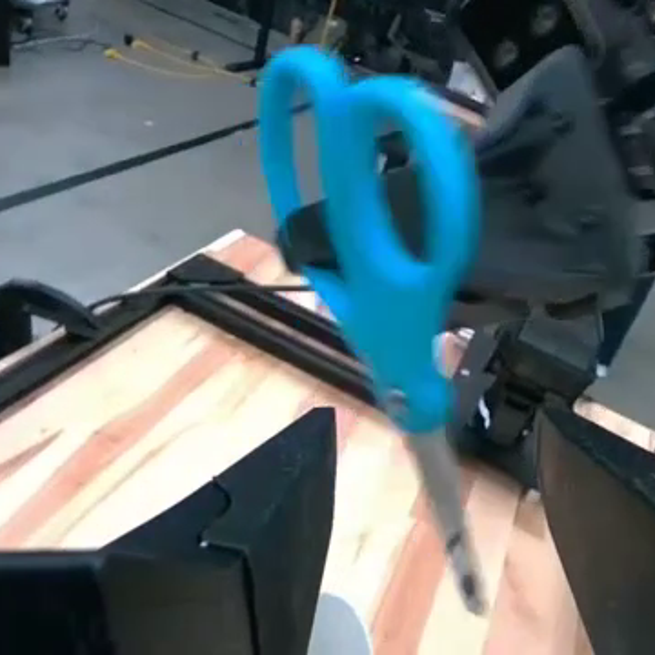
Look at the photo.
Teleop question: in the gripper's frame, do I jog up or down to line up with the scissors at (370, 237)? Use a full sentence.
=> In the end effector's frame, pointing straight at the scissors at (370, 237) requires the gripper to move up.
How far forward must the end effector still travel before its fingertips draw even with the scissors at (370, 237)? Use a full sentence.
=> Ignoring sideways offset, the scissors at (370, 237) is ahead of the fingertips along the tool axis by 0.013 m.
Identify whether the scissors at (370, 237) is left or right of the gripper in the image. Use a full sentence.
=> To center on the scissors at (370, 237), the arm must translate left.
